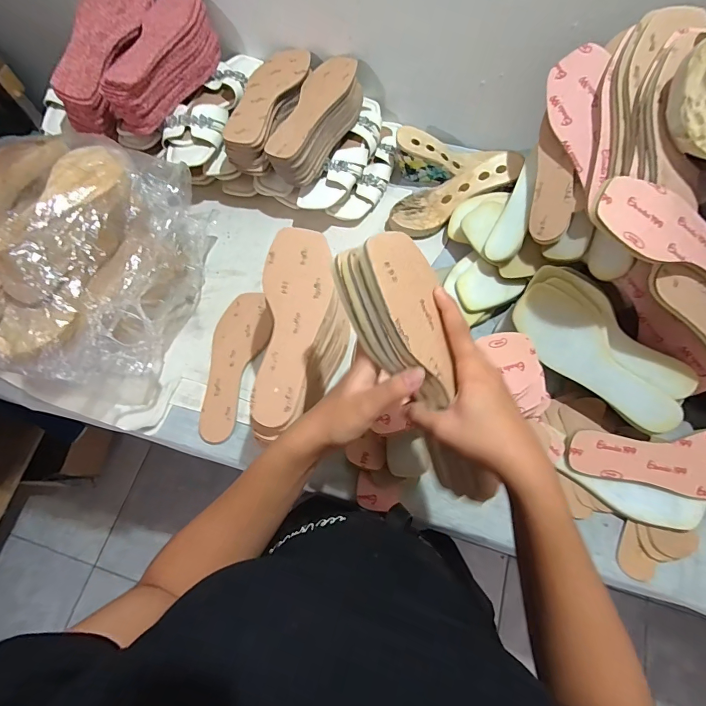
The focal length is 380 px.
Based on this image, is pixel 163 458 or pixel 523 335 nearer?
pixel 523 335

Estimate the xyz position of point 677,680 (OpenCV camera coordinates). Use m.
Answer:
(0.868, 0.875, 1.028)

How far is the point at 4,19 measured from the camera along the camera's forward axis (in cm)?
103.3

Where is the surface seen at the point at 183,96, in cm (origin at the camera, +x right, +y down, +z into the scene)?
(-29.2, -44.3, 66.2)

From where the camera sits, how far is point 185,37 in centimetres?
61.0

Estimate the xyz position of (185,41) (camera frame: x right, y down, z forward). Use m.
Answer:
(-0.267, -0.496, 0.611)

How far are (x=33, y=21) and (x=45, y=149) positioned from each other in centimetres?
102.8

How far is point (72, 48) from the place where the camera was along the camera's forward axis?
1.952 ft

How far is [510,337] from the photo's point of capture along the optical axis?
516 mm

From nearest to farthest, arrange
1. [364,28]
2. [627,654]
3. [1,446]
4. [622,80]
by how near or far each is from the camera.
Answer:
[627,654] → [622,80] → [364,28] → [1,446]

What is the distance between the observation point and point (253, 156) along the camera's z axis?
61.1 cm

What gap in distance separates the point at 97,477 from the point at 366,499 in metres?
1.135

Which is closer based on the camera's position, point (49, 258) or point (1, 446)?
point (49, 258)

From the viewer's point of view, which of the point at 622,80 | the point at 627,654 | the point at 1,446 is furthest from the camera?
the point at 1,446

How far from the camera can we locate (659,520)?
502 mm

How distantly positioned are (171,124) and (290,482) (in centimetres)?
64.1

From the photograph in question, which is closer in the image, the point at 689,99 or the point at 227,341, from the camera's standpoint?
the point at 689,99

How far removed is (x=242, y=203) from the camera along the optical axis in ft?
2.367

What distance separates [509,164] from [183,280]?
1.861 ft

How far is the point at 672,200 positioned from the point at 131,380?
0.741m

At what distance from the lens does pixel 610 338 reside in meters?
0.505

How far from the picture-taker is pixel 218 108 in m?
0.670

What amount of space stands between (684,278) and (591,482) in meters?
0.271
